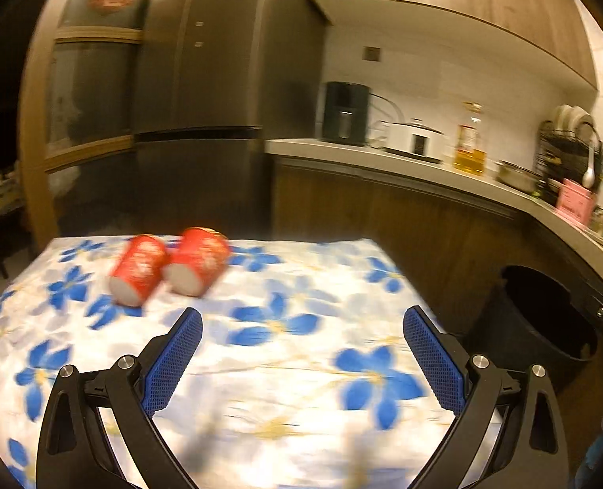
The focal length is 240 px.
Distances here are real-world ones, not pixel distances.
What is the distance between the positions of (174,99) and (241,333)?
0.935 meters

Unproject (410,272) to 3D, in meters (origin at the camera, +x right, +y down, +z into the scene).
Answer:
(0.400, 0.104, 0.837)

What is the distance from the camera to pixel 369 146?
3.533ft

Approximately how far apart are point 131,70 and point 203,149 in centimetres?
76.9

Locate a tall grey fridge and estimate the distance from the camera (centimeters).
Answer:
(193, 104), 72.0 centimeters

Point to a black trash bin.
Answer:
(542, 321)

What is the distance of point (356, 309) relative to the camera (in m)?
0.317

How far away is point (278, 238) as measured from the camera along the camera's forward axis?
3.238ft

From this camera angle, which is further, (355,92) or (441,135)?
(355,92)

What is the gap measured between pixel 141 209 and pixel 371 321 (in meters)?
1.239

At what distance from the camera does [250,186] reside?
0.802 metres

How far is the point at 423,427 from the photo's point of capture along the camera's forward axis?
0.152 meters

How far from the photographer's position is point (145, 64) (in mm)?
714

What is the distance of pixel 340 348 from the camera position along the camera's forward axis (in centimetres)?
23.8

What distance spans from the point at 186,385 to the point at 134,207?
126.6 centimetres

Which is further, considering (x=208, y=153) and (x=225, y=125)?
(x=208, y=153)

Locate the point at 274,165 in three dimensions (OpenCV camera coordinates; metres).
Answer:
(-0.098, -0.291, 0.863)

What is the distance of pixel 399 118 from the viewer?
42.24 inches

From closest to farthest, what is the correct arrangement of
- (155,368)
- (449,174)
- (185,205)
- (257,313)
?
(155,368), (257,313), (449,174), (185,205)
